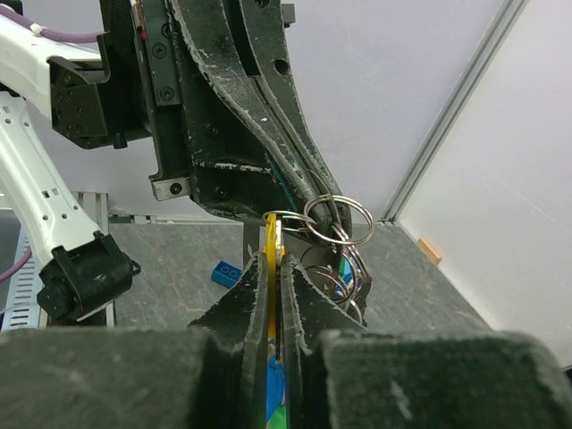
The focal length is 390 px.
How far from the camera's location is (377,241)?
3.039 ft

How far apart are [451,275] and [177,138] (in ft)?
2.79

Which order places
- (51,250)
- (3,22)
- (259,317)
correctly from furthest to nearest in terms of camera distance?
(51,250), (3,22), (259,317)

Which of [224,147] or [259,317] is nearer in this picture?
[259,317]

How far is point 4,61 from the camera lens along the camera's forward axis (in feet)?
1.07

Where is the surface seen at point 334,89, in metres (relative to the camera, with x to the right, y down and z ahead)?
(0.097, -0.247, 0.768)

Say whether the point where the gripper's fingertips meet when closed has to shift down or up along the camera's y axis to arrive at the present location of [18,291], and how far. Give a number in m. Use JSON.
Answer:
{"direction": "down", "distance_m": 0.087}

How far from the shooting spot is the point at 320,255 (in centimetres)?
14.8

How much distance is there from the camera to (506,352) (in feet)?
0.11

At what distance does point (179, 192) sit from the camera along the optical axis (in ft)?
0.63

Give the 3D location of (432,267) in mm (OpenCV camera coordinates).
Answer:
(337, 123, 895)

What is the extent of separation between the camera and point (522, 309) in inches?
30.04

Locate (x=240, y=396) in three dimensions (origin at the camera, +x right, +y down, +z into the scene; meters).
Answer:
(-0.006, 0.025, 0.052)

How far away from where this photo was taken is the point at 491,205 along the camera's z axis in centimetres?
82.4

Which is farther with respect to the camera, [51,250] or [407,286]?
[407,286]

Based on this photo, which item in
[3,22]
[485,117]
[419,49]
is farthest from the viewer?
[485,117]

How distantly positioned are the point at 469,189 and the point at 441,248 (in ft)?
0.51

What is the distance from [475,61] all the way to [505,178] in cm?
26.4

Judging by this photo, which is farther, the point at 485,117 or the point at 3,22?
the point at 485,117

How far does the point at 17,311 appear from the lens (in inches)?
19.20

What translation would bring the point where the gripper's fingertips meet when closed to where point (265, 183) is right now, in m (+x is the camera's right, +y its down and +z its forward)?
(-0.004, -0.030, 0.014)

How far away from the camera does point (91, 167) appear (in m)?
0.69

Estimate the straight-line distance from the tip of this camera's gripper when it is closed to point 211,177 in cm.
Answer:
5.8

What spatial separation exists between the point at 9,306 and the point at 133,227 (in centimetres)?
23.6

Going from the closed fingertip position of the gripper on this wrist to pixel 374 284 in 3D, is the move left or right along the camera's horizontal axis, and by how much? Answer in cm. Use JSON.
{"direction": "right", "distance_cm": 18.0}

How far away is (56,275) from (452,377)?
1.467 ft

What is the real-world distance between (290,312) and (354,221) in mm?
896
